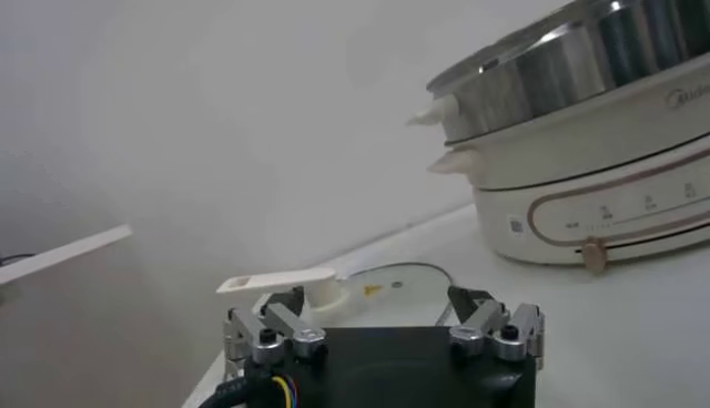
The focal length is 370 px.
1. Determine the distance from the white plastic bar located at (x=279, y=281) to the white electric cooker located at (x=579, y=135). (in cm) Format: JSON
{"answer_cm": 33.9}
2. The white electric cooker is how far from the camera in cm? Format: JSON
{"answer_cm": 29.5}
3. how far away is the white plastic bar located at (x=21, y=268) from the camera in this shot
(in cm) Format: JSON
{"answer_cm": 43.6}
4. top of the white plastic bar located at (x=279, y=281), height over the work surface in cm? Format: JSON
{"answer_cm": 9.2}
